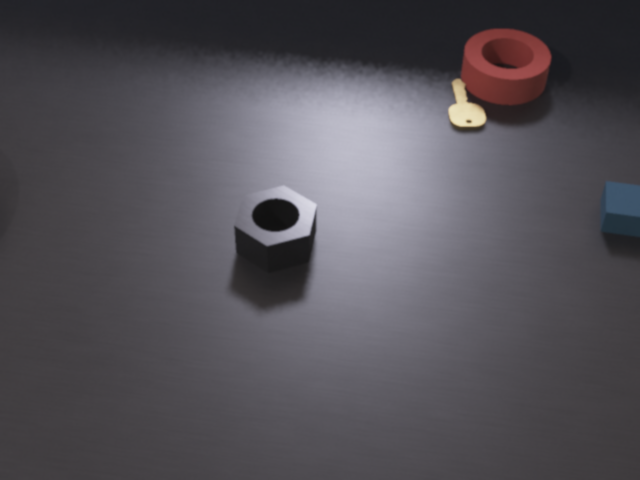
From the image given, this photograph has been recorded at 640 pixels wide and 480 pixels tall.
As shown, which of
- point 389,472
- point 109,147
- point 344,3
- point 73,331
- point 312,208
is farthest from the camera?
point 344,3

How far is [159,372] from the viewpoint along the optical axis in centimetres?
47.1

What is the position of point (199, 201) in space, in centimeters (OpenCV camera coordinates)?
(-6.6, -2.1, 55.0)

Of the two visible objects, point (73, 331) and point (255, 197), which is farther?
point (255, 197)

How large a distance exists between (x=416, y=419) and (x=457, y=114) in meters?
0.217

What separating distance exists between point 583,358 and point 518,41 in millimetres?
232

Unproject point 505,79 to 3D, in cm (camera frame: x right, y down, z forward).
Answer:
(11.0, -9.5, 59.9)

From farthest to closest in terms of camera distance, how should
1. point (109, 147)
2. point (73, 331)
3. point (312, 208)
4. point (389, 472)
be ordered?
point (109, 147)
point (312, 208)
point (73, 331)
point (389, 472)

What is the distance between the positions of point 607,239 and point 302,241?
16.3cm

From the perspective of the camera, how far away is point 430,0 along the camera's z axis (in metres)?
0.690

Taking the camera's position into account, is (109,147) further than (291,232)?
Yes

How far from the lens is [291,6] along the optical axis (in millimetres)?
683

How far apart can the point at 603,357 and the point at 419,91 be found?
216 mm

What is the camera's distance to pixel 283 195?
0.525 meters

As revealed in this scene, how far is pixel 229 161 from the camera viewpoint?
57.3cm

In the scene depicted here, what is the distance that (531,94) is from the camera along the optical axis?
61.1cm

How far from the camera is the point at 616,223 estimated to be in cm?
53.2

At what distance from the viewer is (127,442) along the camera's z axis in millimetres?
444

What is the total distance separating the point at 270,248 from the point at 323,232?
43 millimetres

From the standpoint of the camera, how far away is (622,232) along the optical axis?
53.5 centimetres

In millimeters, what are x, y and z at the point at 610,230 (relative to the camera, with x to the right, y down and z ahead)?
(154, -5, 536)

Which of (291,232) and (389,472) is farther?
(291,232)

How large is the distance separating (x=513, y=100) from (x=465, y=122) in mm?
37
